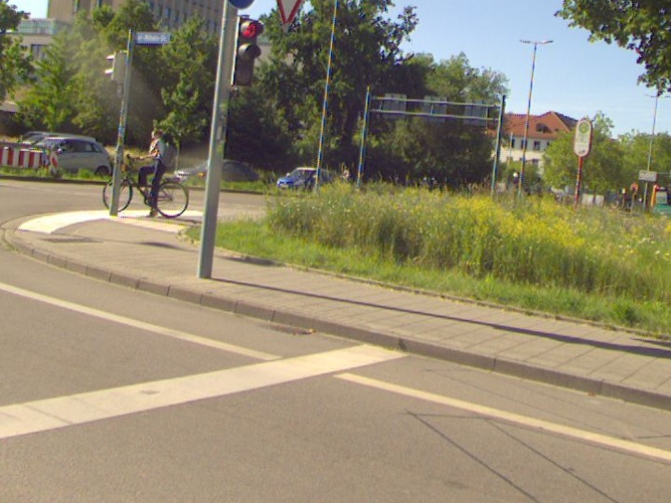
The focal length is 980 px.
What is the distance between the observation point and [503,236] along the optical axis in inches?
567

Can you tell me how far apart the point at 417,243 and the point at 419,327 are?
4687 millimetres

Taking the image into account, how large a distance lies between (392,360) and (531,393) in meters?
1.35

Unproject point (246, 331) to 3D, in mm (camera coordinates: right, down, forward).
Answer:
(-882, 754, 9719)

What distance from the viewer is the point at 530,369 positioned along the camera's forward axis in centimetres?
911

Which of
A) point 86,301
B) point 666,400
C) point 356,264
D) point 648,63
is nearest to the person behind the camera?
point 666,400

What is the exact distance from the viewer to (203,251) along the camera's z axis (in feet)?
49.4

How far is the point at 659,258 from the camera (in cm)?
1455

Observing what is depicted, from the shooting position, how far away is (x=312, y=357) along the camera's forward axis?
8854 mm

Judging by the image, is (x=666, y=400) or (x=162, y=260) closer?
(x=666, y=400)

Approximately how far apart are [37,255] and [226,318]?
420cm

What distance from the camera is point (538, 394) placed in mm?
8499

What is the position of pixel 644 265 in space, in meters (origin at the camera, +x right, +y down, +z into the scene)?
(4.31, 0.18, 13.84)

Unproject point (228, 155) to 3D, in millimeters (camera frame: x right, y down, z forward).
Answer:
(-8688, -7459, 78342)

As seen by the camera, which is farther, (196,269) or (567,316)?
(196,269)

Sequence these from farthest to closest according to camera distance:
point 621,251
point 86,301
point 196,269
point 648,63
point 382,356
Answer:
point 648,63, point 621,251, point 196,269, point 86,301, point 382,356

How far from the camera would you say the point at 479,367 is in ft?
30.6

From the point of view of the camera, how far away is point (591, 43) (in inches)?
1119

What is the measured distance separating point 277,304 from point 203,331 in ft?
5.22

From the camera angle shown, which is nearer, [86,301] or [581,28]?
[86,301]

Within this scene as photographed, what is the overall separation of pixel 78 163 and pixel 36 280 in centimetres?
2639

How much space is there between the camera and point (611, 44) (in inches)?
1102

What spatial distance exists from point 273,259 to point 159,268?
212 cm
